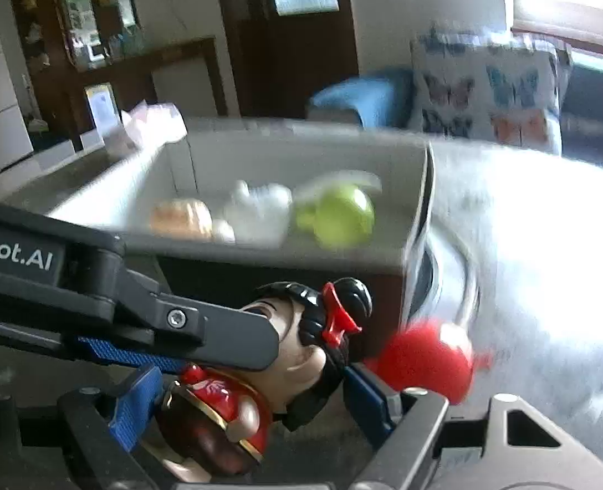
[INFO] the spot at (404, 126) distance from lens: 1.6 meters
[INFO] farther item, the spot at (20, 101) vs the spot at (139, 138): The spot at (20, 101)
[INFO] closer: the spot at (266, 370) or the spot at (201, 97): The spot at (266, 370)
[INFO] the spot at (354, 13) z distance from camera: 1.9 meters
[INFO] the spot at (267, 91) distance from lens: 2.7 meters
